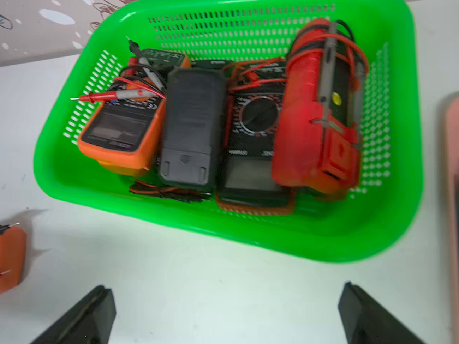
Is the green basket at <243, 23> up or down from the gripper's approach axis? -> up
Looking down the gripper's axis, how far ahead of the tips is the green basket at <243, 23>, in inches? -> 11.4 in
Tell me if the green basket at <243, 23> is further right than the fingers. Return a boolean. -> true
